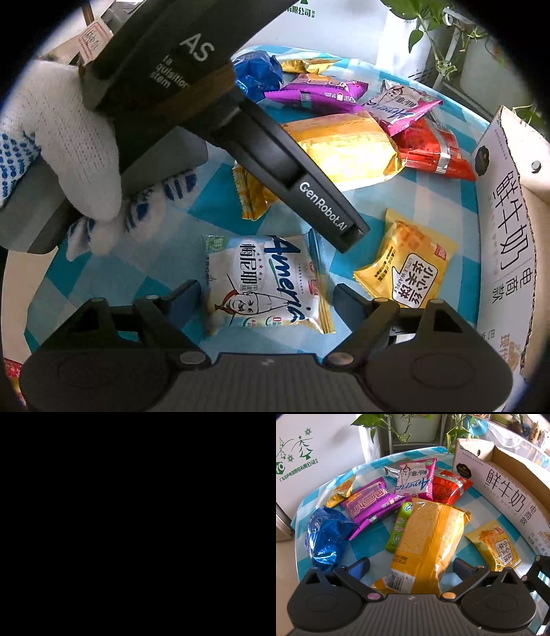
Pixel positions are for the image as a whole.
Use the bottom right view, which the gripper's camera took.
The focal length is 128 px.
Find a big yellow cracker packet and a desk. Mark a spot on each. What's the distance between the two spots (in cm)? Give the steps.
Big yellow cracker packet: at (430, 537), depth ≈ 11.0 cm
Desk: at (382, 531), depth ≈ 17.5 cm
Gap in the image plane ≈ 5.7 cm
Depth gap = 17.5 - 11.0 = 6.5 cm
Straight-line distance = sqrt(gap in the image plane^2 + depth gap^2) = sqrt(5.7^2 + 6.5^2) = 8.6 cm
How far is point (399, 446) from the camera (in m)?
0.54
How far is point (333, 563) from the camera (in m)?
0.12
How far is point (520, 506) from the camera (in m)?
0.15
